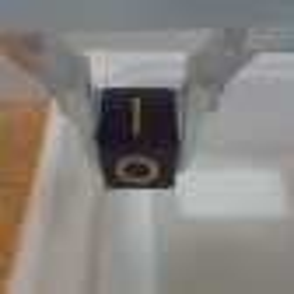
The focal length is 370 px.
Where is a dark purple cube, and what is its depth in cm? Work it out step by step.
Position in the image: (138, 138)
Opposite edges: (96, 138), (176, 138)
Apparent size = 176 - 96 = 80 px
Actual size: about 3.9 cm
Distance from the camera = focal length * actual size / apparent size = 370 * 3.9 / 80 = 18.0 cm
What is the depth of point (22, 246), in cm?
18.2
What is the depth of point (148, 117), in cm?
18.4
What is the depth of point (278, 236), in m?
0.300
